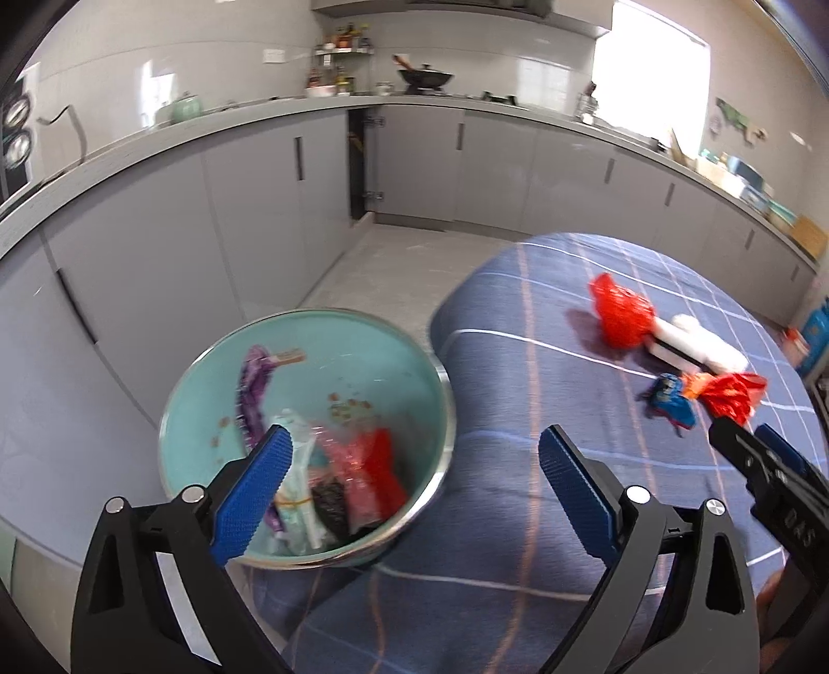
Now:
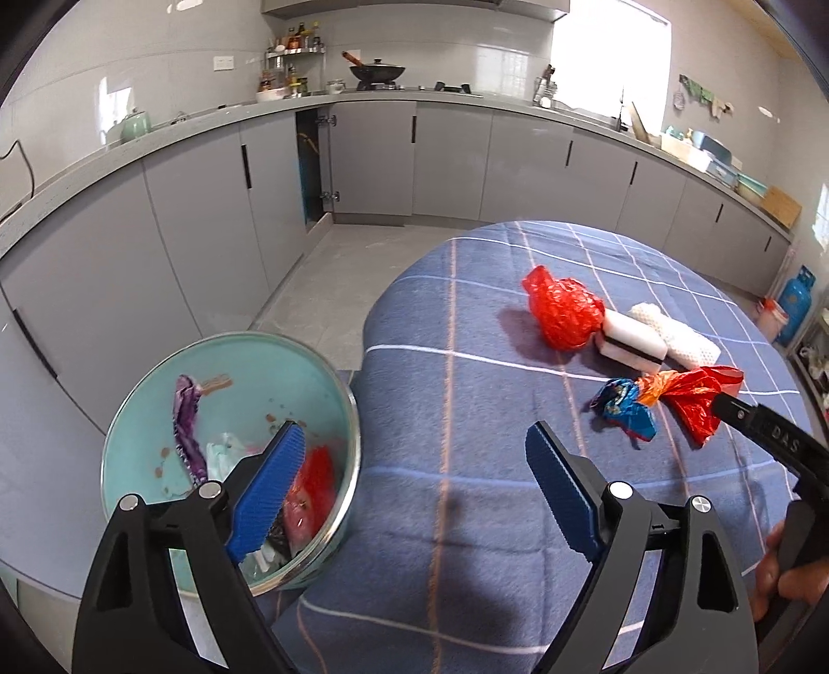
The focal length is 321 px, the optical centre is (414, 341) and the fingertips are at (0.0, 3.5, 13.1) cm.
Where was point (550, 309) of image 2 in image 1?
[613, 310]
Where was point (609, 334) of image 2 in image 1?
[658, 336]
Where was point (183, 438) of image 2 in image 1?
[247, 409]
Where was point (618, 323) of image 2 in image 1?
[666, 327]
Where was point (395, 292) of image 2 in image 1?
[474, 285]
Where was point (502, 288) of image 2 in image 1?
[566, 290]
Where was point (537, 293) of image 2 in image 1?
[602, 296]
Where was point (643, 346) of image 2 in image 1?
[686, 349]
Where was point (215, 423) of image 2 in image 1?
[280, 397]
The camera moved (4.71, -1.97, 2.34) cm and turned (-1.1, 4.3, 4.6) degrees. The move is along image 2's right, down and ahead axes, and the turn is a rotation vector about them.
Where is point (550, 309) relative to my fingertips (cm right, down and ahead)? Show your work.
In image 1: (613, 310)
Lens distortion: too large to triangulate
Estimated depth ≈ 21.6 cm
Right of the camera ≈ 9.7 cm
Down from the camera ≈ -2.3 cm
From the fingertips = (right, down, depth) − fingertips = (9.7, -2.3, 21.6) − (0.0, 3.5, 13.1) = (9.7, -5.8, 8.5) cm
Would closing now pinch that exact spot? no
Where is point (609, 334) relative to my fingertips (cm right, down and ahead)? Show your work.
In image 1: (658, 336)
Lens distortion: too large to triangulate
Estimated depth ≈ 21.5 cm
Right of the camera ≈ 15.0 cm
Down from the camera ≈ -0.5 cm
From the fingertips = (right, down, depth) − fingertips = (15.0, -0.5, 21.5) − (0.0, 3.5, 13.1) = (15.0, -4.0, 8.4) cm
Would closing now pinch that exact spot? no
